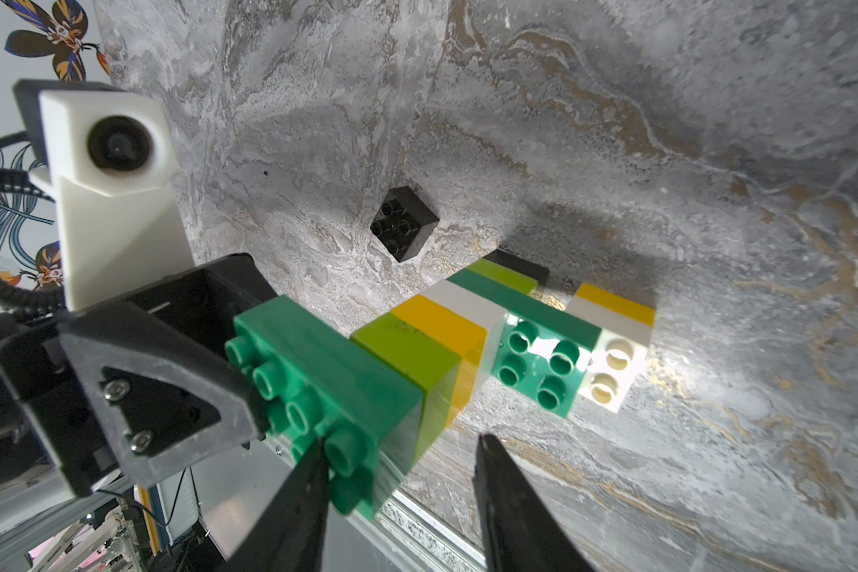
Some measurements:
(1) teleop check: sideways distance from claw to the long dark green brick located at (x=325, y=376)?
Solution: 0.023 m to the left.
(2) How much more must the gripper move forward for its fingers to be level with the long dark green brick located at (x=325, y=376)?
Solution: 0.007 m.
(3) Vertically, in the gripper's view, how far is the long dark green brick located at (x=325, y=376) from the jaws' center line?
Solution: 0.020 m up.
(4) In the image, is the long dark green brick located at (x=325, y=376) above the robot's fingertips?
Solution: Yes.
